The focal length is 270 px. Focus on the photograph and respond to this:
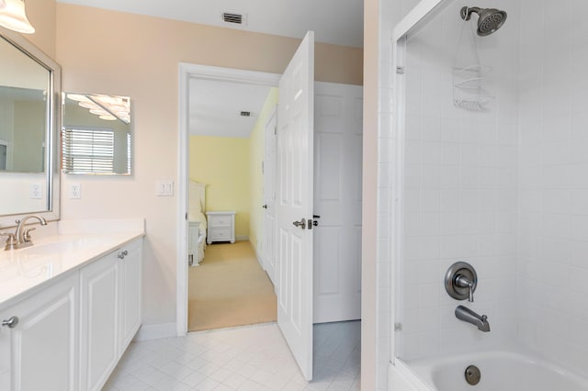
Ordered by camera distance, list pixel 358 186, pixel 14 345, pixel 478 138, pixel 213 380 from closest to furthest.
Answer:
pixel 14 345 < pixel 478 138 < pixel 213 380 < pixel 358 186

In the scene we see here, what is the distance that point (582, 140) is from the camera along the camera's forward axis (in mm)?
1210

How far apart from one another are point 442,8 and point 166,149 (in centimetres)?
191

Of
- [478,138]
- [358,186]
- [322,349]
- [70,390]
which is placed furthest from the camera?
[358,186]

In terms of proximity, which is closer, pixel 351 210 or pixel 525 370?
pixel 525 370

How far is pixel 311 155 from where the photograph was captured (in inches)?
62.1

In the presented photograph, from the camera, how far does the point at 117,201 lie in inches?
79.7

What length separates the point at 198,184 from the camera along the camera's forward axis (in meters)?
5.79

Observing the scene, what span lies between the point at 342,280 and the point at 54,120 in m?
2.51

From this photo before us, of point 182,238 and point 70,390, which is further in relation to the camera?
point 182,238

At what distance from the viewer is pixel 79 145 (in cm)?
196

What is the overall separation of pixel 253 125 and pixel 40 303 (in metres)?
4.52

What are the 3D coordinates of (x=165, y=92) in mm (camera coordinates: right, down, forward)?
(-988, -796, 2094)

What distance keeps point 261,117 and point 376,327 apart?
3681 mm

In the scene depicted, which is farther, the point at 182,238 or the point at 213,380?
the point at 182,238

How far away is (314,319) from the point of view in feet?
7.78

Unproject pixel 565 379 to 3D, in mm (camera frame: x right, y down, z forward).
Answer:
(1161, 788, 1162)

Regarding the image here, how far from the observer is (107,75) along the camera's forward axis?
2.00 m

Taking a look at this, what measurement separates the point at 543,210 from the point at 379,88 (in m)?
1.02

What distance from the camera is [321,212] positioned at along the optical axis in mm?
2367

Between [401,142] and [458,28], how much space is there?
644mm

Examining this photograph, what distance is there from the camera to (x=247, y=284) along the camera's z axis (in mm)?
3275

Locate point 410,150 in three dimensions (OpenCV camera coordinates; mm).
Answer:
(515, -197, 1204)
